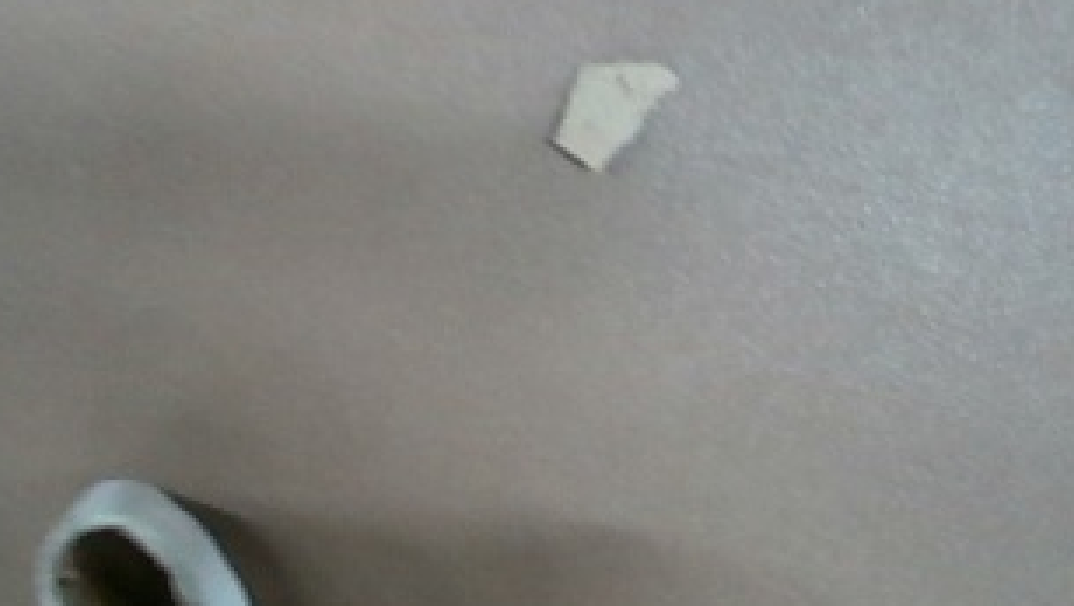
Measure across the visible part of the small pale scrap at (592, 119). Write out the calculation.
True size: about 1.6 cm
Endpoints: (565, 153), (639, 65)
Size in the image = sqrt((639 - 565)^2 + (153 - 65)^2) = 115 px
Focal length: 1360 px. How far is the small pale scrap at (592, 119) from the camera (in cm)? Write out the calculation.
Depth = focal length * true size / size in the image = 1360 * 1.6 / 115 = 18.9 cm
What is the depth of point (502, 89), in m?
0.185
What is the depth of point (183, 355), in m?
0.187
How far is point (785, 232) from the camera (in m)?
0.186
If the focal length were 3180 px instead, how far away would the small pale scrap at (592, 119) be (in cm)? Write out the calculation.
Depth = focal length * true size / size in the image = 3180 * 1.6 / 115 = 44.2 cm
